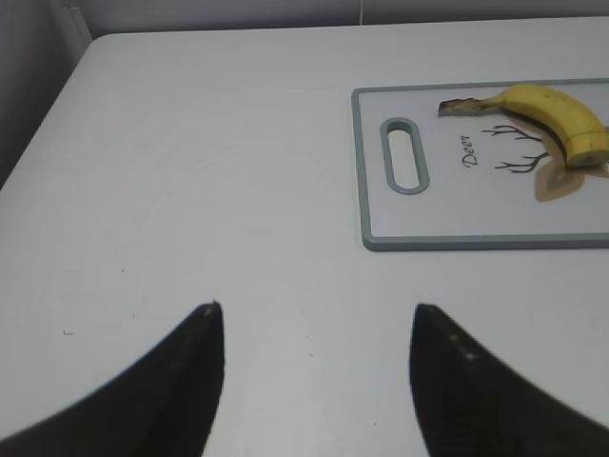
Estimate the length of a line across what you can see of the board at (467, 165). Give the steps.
True size: about 19.5 cm
Edges: (357, 167), (562, 164)
Apparent size = sqrt((562 - 357)^2 + (167 - 164)^2) = 205 px
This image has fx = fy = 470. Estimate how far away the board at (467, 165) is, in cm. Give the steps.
Distance = focal length * true size / apparent size = 470 * 19.5 / 205 = 44.7 cm
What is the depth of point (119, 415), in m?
0.07
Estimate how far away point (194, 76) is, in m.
0.60
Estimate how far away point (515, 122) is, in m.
0.49
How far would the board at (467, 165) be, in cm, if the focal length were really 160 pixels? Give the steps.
Distance = focal length * true size / apparent size = 160 * 19.5 / 205 = 15.2 cm
